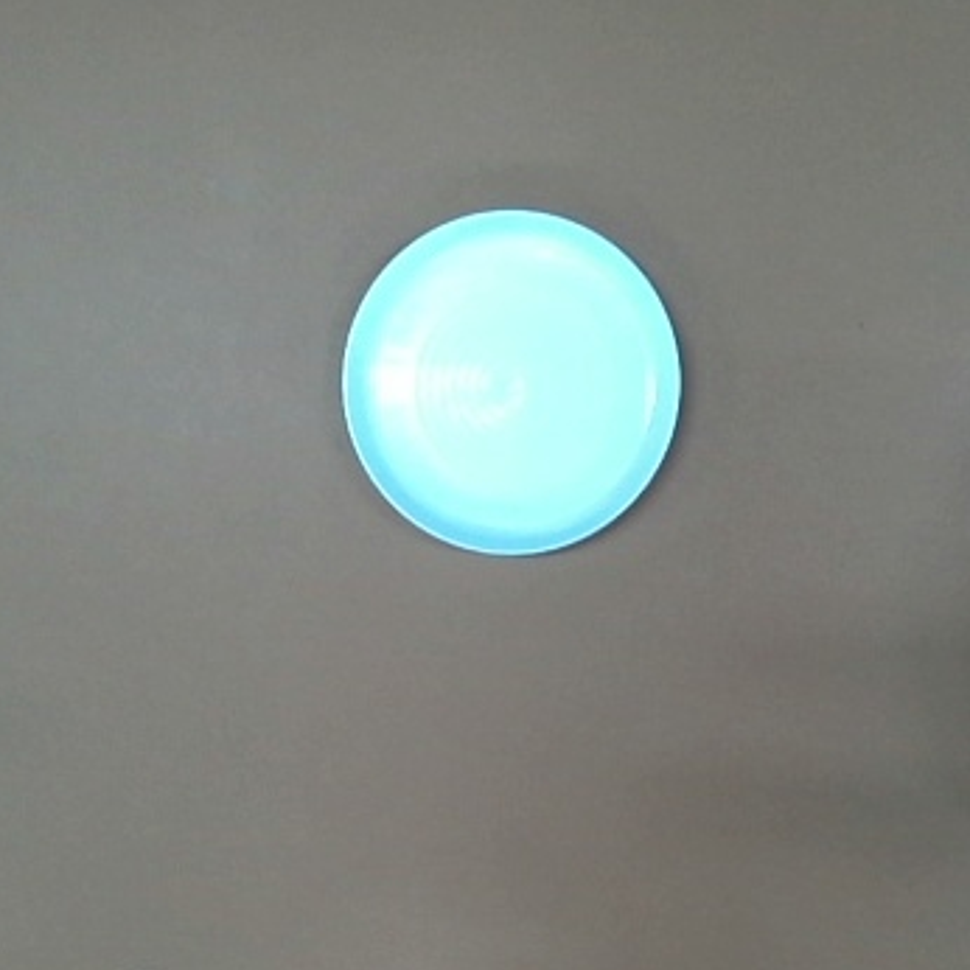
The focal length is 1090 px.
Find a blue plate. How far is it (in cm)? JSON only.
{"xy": [508, 357], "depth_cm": 60.1}
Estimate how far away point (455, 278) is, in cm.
59.4
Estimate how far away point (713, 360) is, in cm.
60.5
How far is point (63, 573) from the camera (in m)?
0.632
